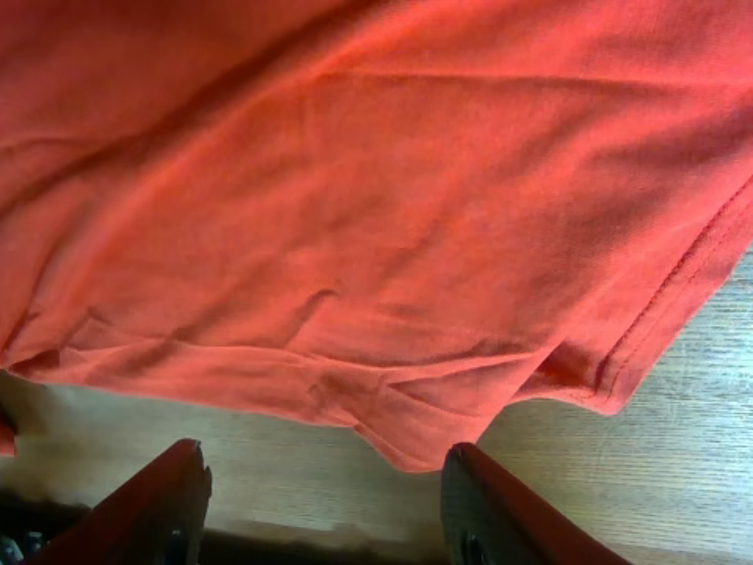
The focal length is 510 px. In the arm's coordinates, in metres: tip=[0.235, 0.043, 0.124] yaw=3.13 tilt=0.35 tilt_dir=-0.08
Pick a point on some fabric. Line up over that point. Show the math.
Fabric: at (378, 218)
Where the gripper would land: (432, 251)
Error right in the image ≈ -0.023 m
Error up in the image ≈ 0.011 m
Image right, in the arm's axes = (cos(yaw), sin(yaw)) = (cos(3.13), sin(3.13)) = (-1.000, 0.012)
Image up, in the arm's axes = (-sin(yaw), cos(yaw)) = (-0.012, -1.000)
Move = error right × image right + error up × image up = -0.023 × (-1.000, 0.012) + 0.011 × (-0.012, -1.000) = (0.023, -0.011) m
New position = tip + move = (0.235, 0.043) + (0.023, -0.011) = (0.258, 0.032) m
Length of the move = √(0.023² + (-0.011)²) = 0.025 m
Lined up before moving (within 0.02 m)? 0.025 ≥ 0.02, so no
